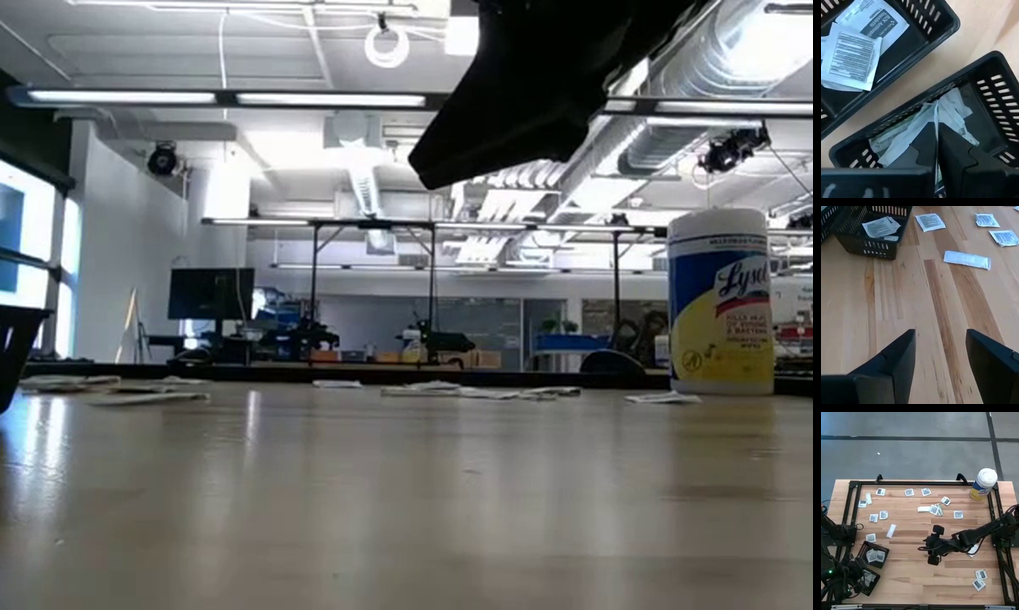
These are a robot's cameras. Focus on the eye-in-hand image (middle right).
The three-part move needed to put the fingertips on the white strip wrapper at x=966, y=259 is 0.063 metres right, 0.019 metres up and 0.249 metres forward.
